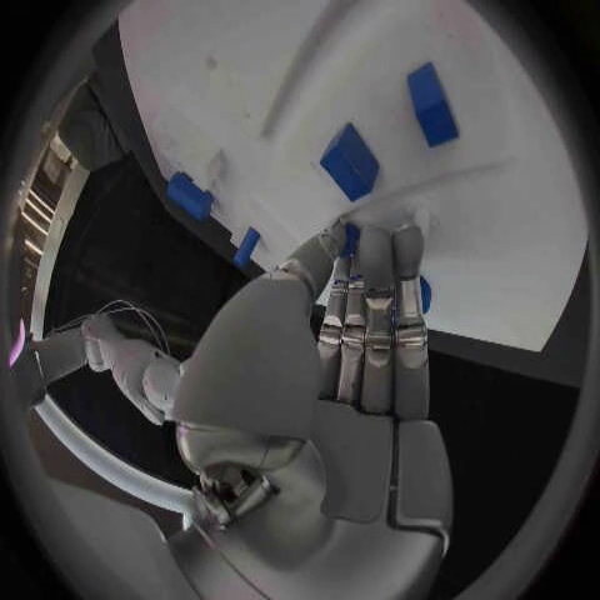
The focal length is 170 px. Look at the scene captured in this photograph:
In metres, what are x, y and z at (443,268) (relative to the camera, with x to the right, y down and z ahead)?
(0.095, -0.017, 0.089)

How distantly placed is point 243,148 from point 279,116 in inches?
1.77

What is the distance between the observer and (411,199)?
70 millimetres

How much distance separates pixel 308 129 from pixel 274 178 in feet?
0.17

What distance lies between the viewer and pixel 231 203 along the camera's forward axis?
0.602 feet

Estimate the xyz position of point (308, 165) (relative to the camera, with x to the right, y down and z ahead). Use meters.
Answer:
(0.003, -0.064, 0.088)

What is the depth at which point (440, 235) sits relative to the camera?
0.07 metres

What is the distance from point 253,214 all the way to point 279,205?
38mm

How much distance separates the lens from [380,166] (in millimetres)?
62

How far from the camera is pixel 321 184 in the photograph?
95 mm

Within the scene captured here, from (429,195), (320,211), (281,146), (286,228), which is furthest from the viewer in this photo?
(286,228)

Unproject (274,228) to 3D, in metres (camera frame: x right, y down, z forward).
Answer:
(-0.030, -0.061, 0.170)

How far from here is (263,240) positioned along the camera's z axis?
0.20m

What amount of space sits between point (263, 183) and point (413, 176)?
11.3 cm

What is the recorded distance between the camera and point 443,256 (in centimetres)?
8.2

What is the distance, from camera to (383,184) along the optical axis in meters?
0.07

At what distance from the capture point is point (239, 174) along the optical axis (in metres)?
0.13

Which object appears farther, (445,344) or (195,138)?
(445,344)

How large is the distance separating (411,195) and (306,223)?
0.09 meters

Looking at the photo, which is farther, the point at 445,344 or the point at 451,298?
the point at 445,344

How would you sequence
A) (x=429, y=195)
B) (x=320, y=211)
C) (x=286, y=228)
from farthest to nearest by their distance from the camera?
(x=286, y=228) → (x=320, y=211) → (x=429, y=195)

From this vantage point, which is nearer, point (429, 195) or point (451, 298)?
point (429, 195)
